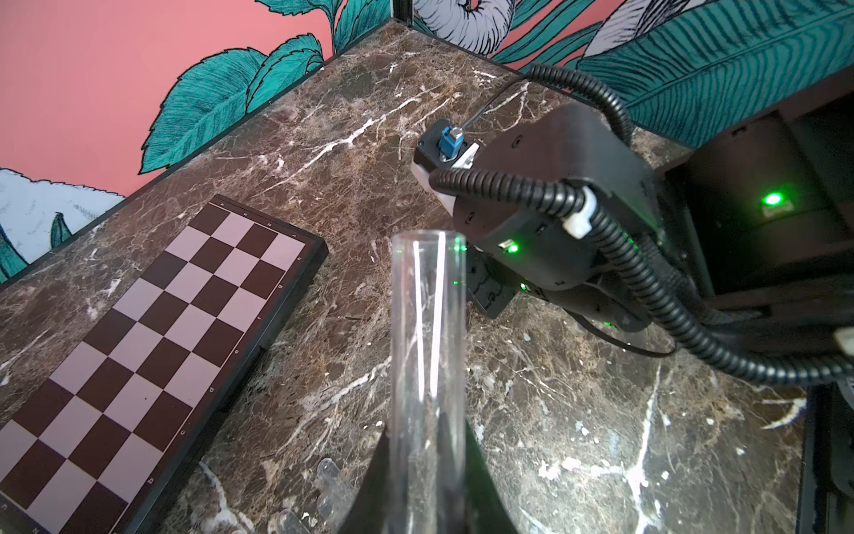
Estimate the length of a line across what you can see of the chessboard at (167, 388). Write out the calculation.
Real span: about 14.6 cm
Endpoints: (84, 336), (221, 422)
Span in the image = sqrt((221 - 84)^2 + (422 - 336)^2) = 162 px
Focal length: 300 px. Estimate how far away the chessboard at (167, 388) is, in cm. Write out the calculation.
Depth = focal length * real span / span in the image = 300 * 14.6 / 162 = 27.0 cm
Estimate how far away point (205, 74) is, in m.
0.41
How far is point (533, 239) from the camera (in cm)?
12.6
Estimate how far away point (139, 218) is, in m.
0.36
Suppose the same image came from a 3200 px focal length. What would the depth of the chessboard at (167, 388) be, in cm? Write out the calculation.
Depth = focal length * real span / span in the image = 3200 * 14.6 / 162 = 288.4 cm
